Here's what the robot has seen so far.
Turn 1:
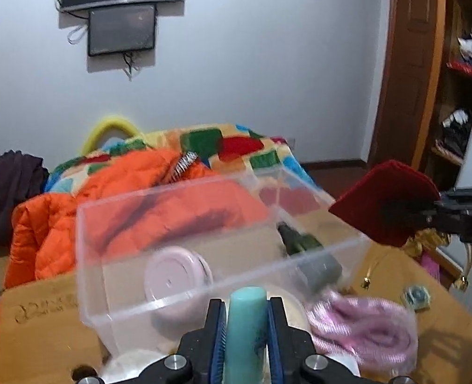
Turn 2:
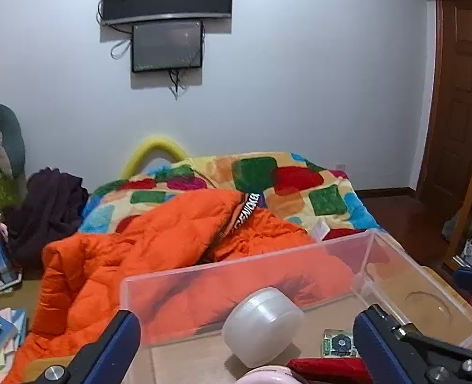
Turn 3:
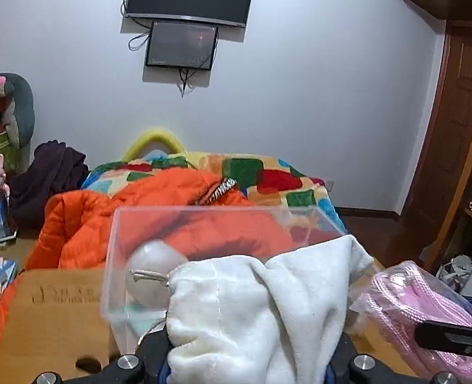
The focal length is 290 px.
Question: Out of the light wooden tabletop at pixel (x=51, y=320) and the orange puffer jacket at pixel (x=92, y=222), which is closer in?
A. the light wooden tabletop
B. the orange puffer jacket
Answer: A.

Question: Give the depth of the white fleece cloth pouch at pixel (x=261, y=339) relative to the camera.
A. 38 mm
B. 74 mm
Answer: B.

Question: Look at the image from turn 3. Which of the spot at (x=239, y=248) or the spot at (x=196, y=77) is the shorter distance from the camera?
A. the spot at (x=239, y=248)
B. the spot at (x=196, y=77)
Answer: A.

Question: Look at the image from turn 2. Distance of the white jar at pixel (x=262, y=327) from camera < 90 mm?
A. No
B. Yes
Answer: A.

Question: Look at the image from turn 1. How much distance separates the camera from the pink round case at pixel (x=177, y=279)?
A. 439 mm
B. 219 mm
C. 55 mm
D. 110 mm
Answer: B.

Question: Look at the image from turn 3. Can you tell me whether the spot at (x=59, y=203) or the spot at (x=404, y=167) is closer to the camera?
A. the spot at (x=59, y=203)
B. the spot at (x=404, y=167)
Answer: A.

